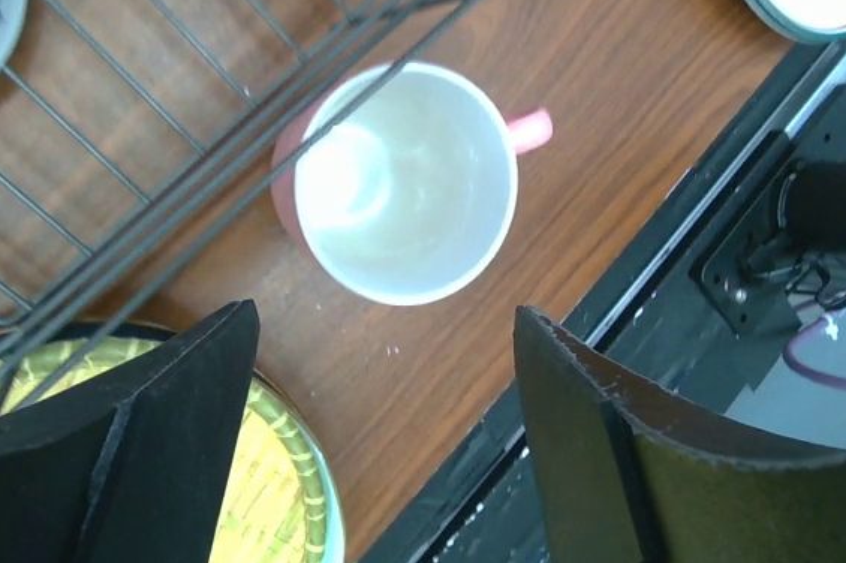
How far ahead, along the approach direction, is the mug from the gripper fingers?
=> 117 mm
sideways move needed to align with the mug?
=> 5 mm to the right
